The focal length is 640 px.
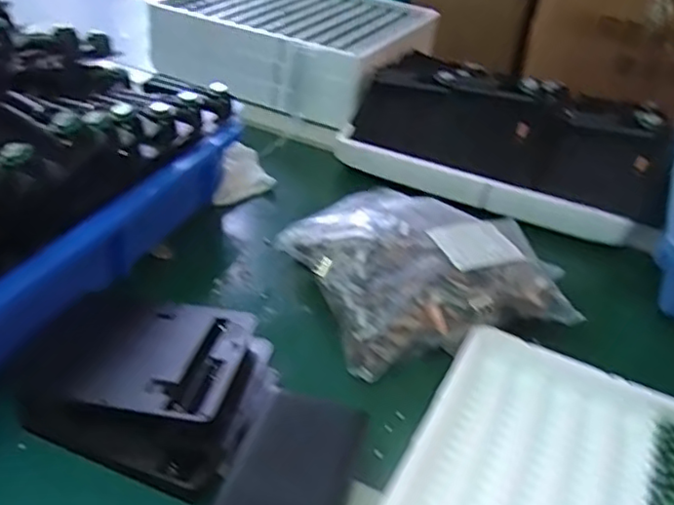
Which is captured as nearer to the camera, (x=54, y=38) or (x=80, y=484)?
(x=80, y=484)

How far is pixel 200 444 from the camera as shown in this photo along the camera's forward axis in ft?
1.28

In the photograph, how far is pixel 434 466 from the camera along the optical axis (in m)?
0.40

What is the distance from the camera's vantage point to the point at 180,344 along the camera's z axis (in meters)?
0.44

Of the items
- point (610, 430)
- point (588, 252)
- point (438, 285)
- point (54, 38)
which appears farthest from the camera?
point (588, 252)

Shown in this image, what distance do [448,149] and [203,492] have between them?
471 millimetres

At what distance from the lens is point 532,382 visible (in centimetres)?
47.2

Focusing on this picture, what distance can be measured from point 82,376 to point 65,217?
129 mm

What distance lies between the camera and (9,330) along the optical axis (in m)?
0.41

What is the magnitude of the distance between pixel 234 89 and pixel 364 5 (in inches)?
9.80

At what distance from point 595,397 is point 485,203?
26.6 centimetres

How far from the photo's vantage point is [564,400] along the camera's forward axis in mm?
461

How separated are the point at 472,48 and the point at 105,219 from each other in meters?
1.94

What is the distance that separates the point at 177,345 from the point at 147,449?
7.8cm

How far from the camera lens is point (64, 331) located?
0.47m

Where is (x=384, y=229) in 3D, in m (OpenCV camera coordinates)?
(0.041, -0.020, 0.555)

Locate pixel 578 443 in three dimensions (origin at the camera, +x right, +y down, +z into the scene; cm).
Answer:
(16.1, 12.7, 42.9)

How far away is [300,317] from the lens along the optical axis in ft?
1.75

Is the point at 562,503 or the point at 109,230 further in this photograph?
the point at 109,230

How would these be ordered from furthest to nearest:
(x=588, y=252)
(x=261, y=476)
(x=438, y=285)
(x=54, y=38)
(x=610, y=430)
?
(x=588, y=252) > (x=54, y=38) > (x=438, y=285) > (x=610, y=430) > (x=261, y=476)

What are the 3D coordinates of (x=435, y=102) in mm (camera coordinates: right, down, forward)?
(113, -171, 736)

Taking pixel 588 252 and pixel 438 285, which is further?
pixel 588 252

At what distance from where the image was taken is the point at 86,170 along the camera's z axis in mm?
467
